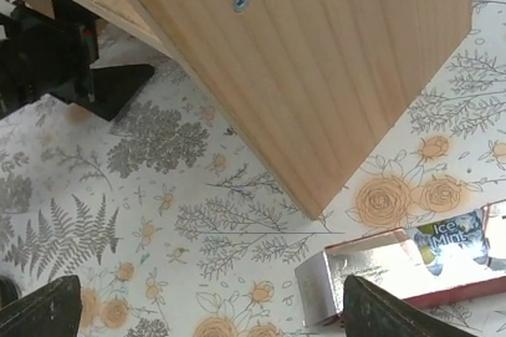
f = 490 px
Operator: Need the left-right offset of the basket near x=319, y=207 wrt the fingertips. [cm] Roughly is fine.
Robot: I can't tell, because I don't see any basket.
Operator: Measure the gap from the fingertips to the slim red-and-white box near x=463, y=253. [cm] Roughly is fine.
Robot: Distance from the fingertips to the slim red-and-white box near x=463, y=253: 21 cm.
